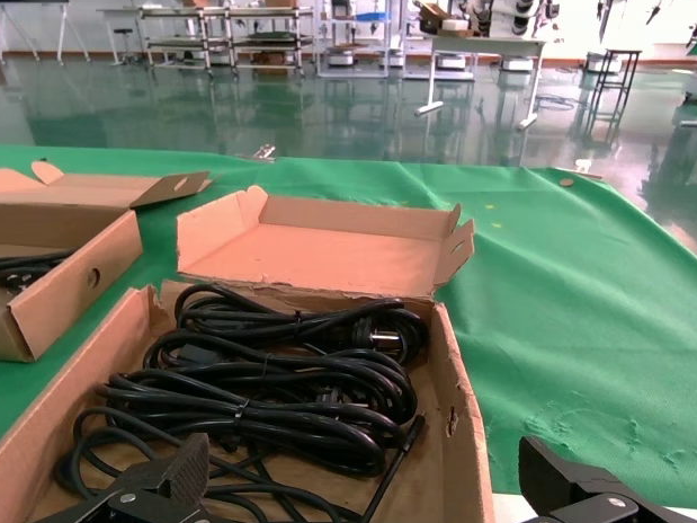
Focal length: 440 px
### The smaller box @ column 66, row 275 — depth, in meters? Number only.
0.367

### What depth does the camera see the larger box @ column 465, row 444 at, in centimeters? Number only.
23.4

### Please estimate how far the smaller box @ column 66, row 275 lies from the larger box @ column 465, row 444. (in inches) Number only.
13.3

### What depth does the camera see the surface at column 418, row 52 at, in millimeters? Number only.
4437

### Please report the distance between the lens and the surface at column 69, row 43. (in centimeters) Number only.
503.1

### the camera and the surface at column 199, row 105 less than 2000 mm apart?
nope

